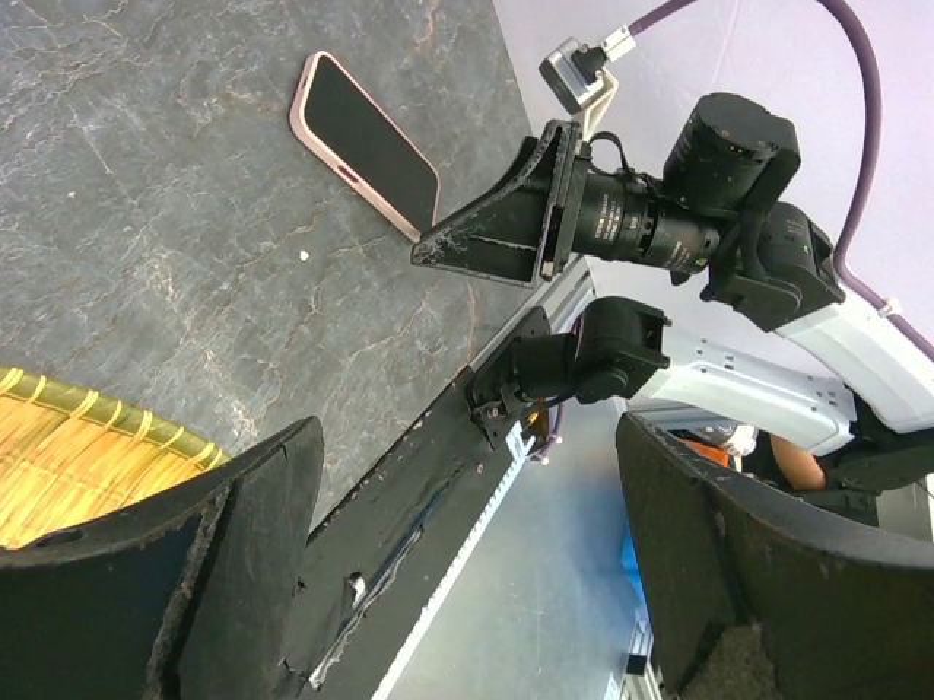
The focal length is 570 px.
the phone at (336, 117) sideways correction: 3.8 in to the left
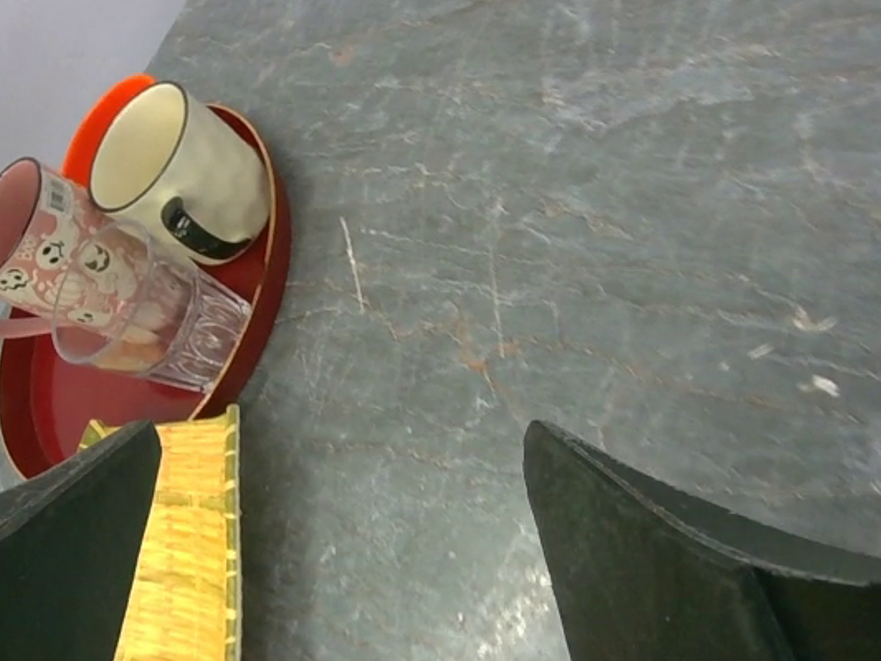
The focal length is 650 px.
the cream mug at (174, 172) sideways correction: 3.7 in to the left
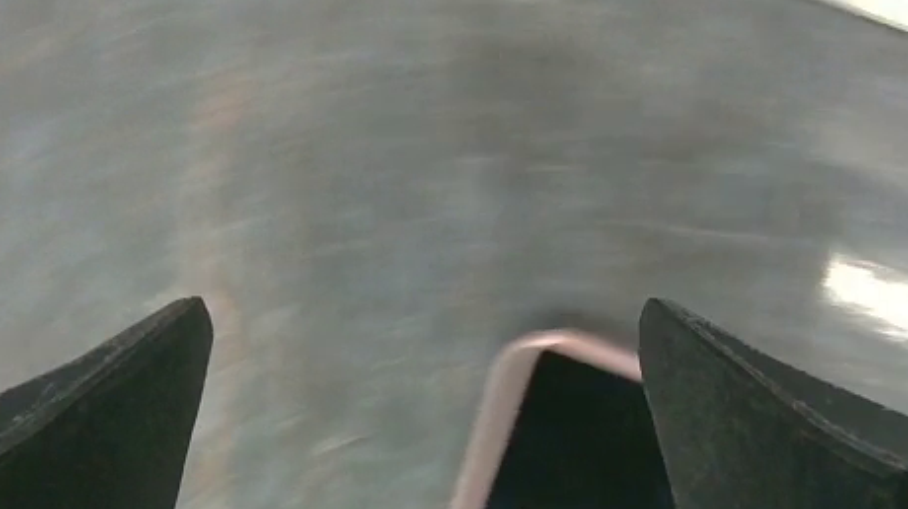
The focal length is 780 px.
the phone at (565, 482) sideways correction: 1.7 in to the right
